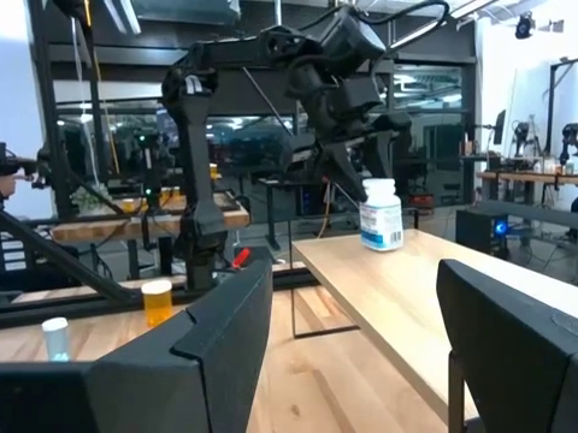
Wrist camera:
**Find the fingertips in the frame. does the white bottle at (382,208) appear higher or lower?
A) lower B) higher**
B

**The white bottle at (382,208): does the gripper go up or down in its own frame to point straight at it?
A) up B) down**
B

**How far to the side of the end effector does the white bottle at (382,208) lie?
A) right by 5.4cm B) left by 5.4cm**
A

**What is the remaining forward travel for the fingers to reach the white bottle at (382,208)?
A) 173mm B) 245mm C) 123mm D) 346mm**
D

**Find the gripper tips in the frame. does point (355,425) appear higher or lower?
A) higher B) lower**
B

